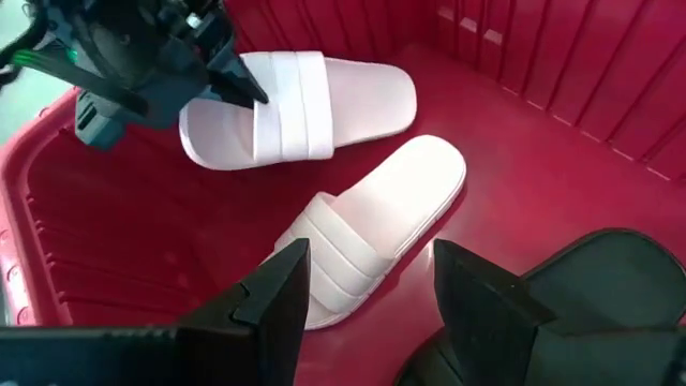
### What is the depth value of the spot at 616,147 (cm)? No need to be exact.
About 33 centimetres.

### Depth-wise, the spot at 479,292 or the spot at 393,74: which comes first?
The spot at 479,292 is nearer the lens.

### How far from the camera would you say the spot at 428,282 is (cm)? No need to be exact.
It's roughly 33 centimetres from the lens.

### How far do you reckon the spot at 393,74 is from the spot at 225,26 (cm)? No need to be exact.
~21 centimetres

### does the spot at 524,53 sit closer to the lens than the spot at 225,26 does
True or false?
false

